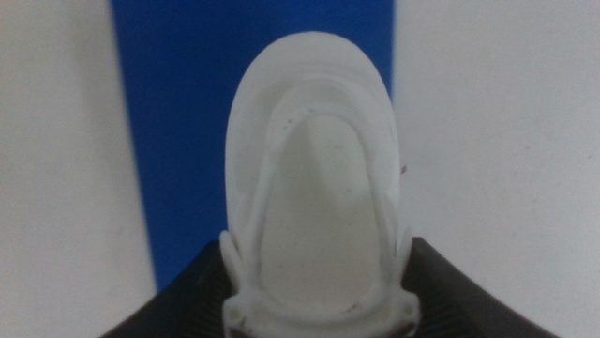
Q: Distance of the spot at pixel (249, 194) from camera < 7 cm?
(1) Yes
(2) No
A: 2
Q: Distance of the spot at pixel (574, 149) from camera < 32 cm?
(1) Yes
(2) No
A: 1
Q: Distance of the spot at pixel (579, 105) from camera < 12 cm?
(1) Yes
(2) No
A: 2
